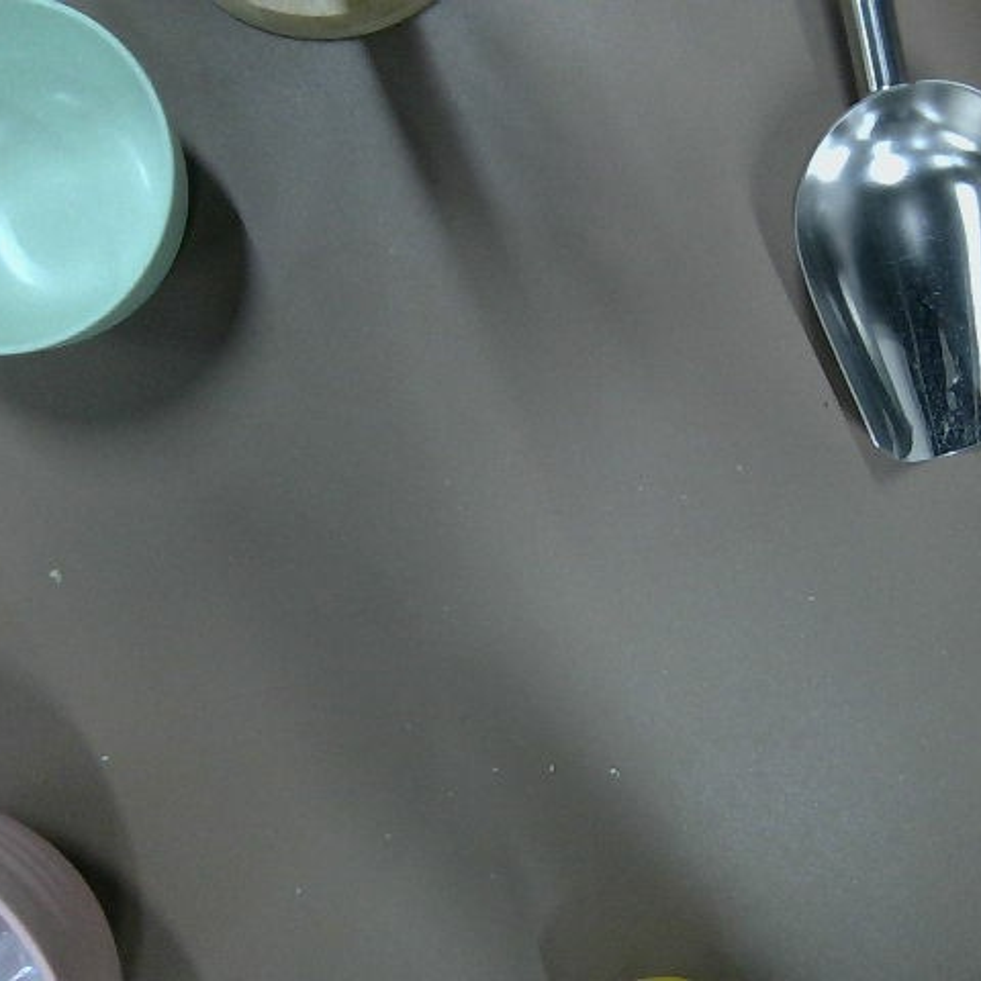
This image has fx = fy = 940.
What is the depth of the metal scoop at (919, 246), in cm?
36.2
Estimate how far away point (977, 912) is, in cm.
40.8
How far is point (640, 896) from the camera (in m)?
0.409
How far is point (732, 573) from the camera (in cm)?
40.4
